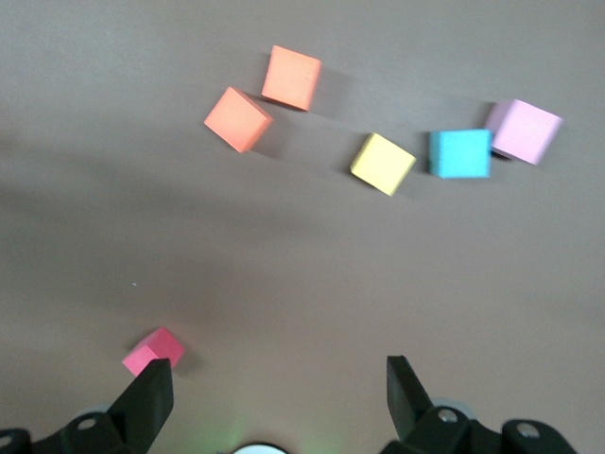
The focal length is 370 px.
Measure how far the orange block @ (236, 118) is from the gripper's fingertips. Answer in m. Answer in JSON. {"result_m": 0.387}
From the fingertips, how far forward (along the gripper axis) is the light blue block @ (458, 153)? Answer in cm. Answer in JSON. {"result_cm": 32.1}
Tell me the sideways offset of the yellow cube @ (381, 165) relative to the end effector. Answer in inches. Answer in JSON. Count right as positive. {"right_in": 4.5}
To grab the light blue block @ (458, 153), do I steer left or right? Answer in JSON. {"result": "right"}
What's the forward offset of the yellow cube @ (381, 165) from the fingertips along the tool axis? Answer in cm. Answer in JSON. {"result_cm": 33.0}
